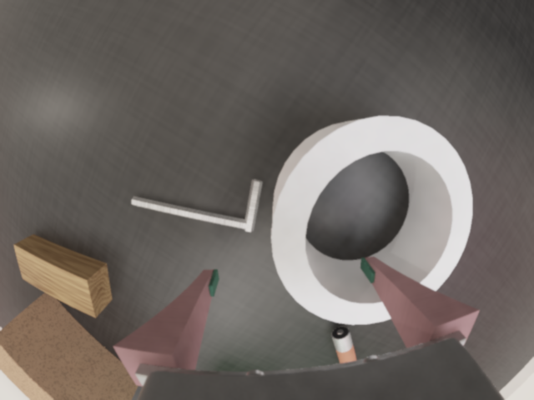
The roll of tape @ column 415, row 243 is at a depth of 13 centimetres.
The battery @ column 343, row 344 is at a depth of 16 centimetres.
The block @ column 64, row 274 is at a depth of 14 centimetres.
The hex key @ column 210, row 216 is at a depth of 15 centimetres.
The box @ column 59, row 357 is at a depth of 15 centimetres.
